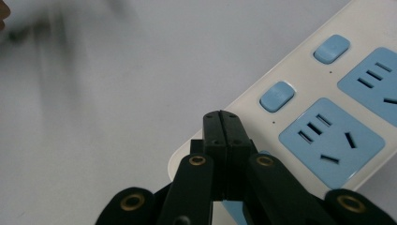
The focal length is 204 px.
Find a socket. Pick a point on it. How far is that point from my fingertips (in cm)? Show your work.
Where the fingertips would meet: at (214, 124), depth ≈ 11.2 cm
Socket: at (330, 143), depth ≈ 9.7 cm
Forward = object depth − fingertip depth = 9.7 − 11.2 = -1.5 cm
Right of the fingertips ≈ 5.5 cm
Down from the fingertips ≈ 0.9 cm
Straight-line distance = √(forward² + right² + down²) = √((-1.5)² + 5.5² + 0.9²) = 5.8 cm
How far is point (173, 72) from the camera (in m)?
0.174
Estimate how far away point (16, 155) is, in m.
0.186
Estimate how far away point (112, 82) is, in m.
0.189
